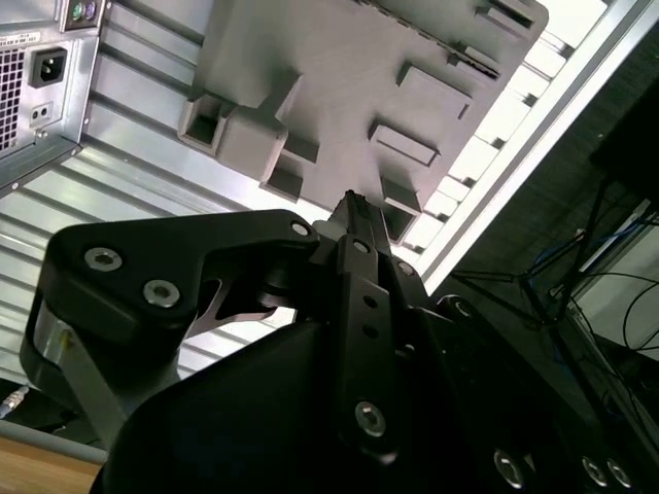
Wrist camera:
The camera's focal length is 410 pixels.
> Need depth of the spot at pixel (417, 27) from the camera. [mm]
284mm
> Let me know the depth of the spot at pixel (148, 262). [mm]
79mm
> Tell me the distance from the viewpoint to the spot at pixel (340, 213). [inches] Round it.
6in
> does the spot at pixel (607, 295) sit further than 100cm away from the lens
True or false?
true
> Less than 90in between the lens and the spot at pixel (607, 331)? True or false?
true
